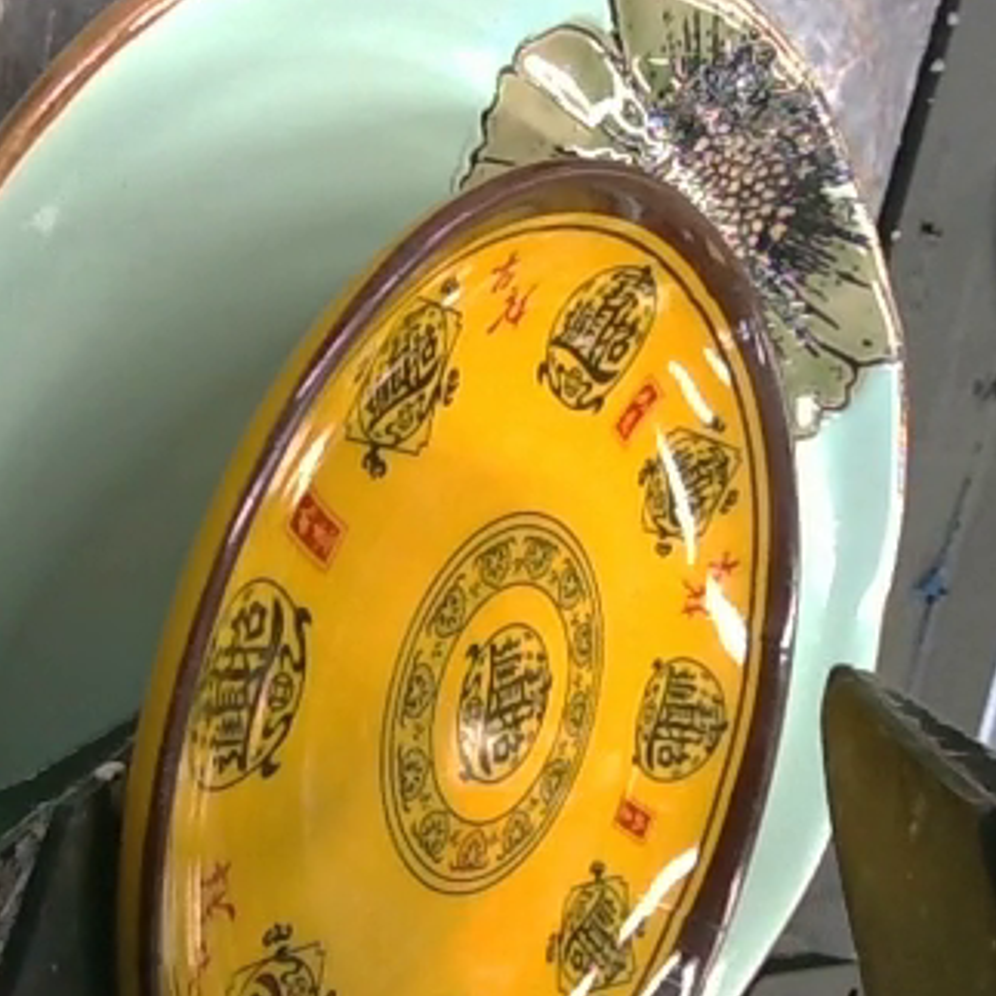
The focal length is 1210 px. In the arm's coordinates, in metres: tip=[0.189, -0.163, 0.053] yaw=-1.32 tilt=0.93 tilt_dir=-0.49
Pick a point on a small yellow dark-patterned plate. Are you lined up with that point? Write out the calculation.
Small yellow dark-patterned plate: pixel (464, 716)
Spot straight below the gripper: (438, 665)
Offset right in the picture: about 0.007 m
Offset up in the picture: about -0.010 m
Picture right, in the arm's axes = (cos(yaw), sin(yaw)) = (cos(-1.32), sin(-1.32)) = (0.248, -0.969)
Picture up, in the arm's axes = (-sin(yaw), cos(yaw)) = (0.969, 0.248)
Move = offset right * picture right + offset up * picture up = 0.007 * (0.248, -0.969) + (-0.010) * (0.969, 0.248) = (-0.008, -0.009) m
Goal = tip + move = (0.189, -0.163) + (-0.008, -0.009) = (0.181, -0.172) m
Length of the move = sqrt((-0.008)^2 + (-0.009)^2) = 0.012 m
Lined up (within 0.02 m)? 0.012 < 0.02, so yes
